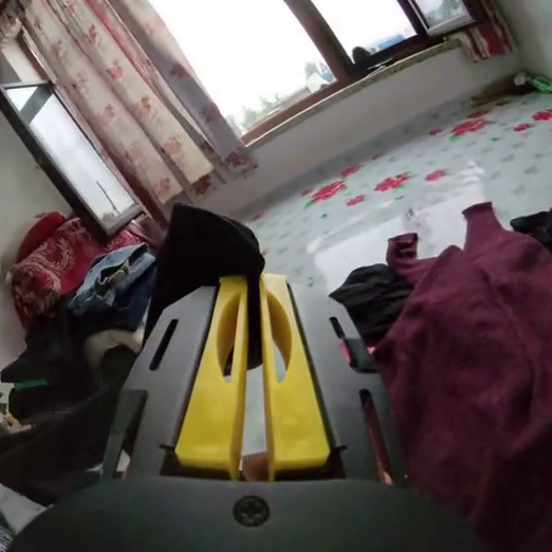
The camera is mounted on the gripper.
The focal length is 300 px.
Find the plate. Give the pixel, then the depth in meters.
The camera can't see the plate from here.
